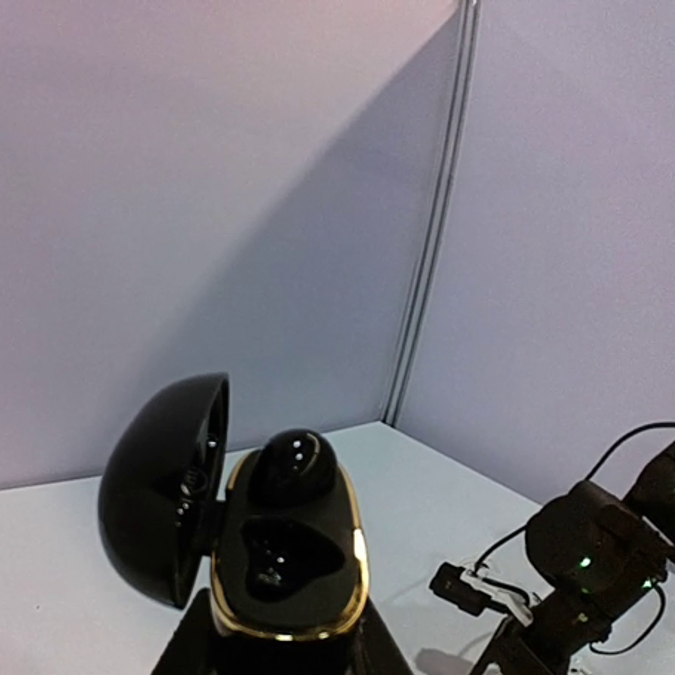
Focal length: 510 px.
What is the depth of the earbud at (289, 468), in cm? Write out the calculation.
Actual span ≈ 1.3 cm
Edges: (254, 468), (336, 468)
Span in pixels = 336 - 254 = 82 px
Distance from the camera = focal length * actual span / span in pixels = 510 * 1.3 / 82 = 8.1 cm
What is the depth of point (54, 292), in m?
0.534
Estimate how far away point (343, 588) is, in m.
0.064
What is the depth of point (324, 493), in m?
0.077
